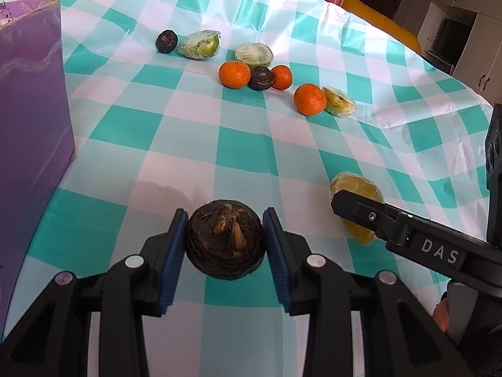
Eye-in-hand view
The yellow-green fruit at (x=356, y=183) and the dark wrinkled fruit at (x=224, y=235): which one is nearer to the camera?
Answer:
the dark wrinkled fruit
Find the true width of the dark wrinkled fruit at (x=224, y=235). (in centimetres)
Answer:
approx. 3.4 centimetres
